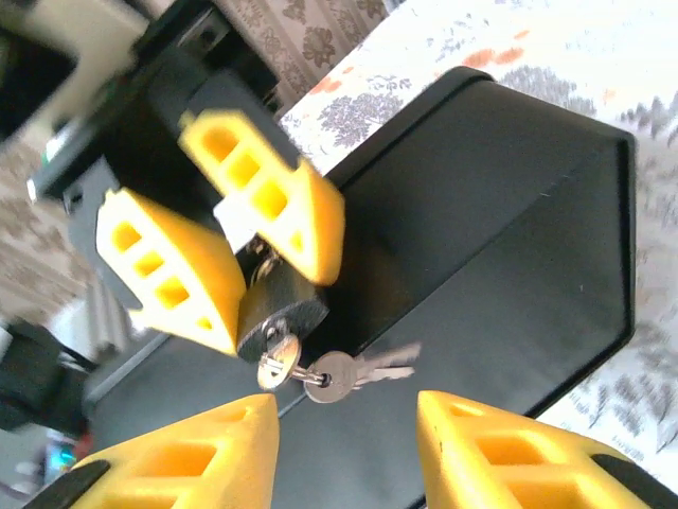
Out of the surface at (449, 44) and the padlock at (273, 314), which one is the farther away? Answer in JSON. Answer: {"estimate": "surface at (449, 44)"}
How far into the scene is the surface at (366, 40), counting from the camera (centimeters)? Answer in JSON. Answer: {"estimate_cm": 69.8}
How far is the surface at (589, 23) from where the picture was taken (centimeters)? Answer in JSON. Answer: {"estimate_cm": 42.9}
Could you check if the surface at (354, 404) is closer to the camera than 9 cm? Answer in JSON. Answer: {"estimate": false}
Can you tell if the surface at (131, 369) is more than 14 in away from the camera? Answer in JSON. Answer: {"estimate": false}
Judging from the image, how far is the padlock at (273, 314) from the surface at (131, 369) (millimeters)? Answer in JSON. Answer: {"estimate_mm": 113}
